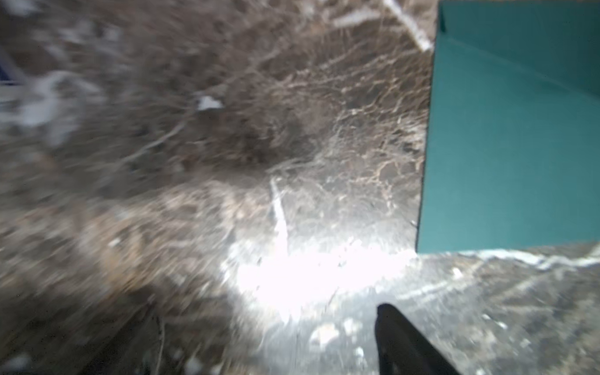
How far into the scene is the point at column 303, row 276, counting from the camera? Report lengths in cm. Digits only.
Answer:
14.9
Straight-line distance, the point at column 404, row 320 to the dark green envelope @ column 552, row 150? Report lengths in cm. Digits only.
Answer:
12.5
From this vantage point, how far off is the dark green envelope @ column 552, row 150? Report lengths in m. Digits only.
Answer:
0.159
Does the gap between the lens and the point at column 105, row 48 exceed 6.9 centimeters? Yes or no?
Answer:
Yes.
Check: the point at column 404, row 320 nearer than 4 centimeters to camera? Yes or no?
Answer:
No.
